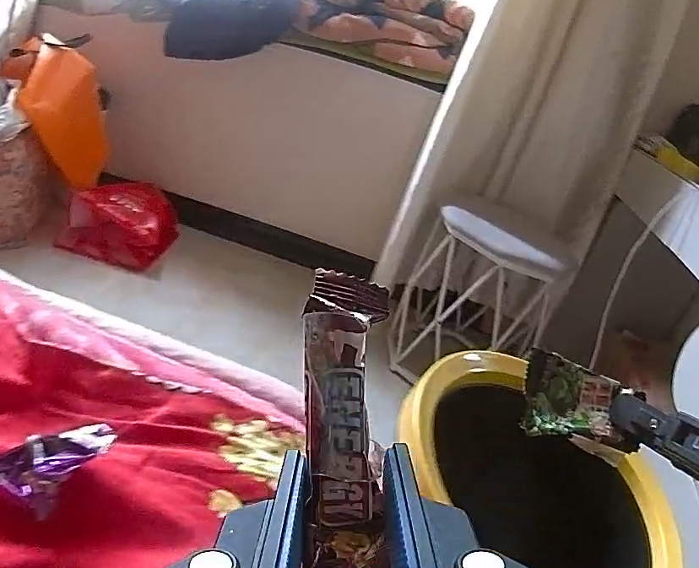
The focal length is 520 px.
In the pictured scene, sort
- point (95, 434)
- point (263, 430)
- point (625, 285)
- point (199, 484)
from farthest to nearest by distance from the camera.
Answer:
point (625, 285), point (263, 430), point (199, 484), point (95, 434)

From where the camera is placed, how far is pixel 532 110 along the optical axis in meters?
1.220

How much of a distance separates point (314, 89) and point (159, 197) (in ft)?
1.875

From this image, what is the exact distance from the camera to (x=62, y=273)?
48.92 inches

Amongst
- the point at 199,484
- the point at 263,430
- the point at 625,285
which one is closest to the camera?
the point at 199,484

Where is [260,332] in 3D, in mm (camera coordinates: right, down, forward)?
(-224, 122, 1296)

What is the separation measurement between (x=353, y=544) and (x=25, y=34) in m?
1.936

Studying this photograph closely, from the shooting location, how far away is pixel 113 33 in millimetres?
1385

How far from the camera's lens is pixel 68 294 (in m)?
1.181

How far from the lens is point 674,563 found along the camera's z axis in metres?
0.310

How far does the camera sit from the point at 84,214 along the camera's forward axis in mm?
1335

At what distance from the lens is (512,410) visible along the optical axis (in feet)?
1.463

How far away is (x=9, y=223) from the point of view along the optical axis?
1.215 metres

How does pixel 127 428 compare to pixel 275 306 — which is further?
pixel 275 306

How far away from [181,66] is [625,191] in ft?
4.214

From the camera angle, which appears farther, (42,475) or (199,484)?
(199,484)

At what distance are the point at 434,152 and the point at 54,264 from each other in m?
1.027

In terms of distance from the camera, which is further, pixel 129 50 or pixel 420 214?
pixel 129 50

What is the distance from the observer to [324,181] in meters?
1.512

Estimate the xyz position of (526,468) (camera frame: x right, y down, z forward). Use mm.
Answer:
(173, 175, 459)

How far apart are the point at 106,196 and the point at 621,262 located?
1.488 metres

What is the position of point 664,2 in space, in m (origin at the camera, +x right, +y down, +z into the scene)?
(0.801, -0.748, 1.011)

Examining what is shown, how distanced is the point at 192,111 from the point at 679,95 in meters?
1.404
